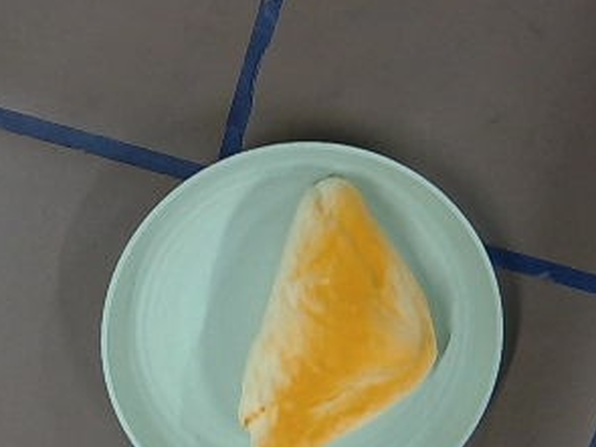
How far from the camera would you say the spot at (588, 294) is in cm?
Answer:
The camera is 50.4 centimetres from the spot at (588, 294).
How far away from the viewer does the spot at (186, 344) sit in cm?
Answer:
Approximately 47.7 centimetres.
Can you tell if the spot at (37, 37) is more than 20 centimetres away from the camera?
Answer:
Yep.
